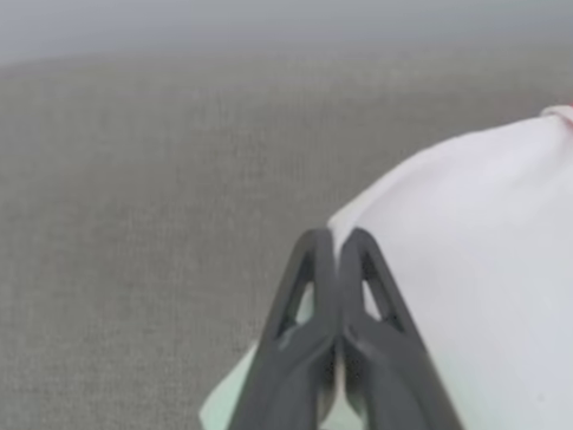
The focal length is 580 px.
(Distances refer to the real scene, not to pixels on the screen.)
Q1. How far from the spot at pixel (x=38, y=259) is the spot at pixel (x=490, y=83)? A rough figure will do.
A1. 11 inches.

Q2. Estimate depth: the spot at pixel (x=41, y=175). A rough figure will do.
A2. 13 inches.

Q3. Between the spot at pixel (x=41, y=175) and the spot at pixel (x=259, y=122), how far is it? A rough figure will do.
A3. 5 inches.

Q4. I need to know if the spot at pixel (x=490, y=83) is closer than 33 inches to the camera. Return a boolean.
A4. True

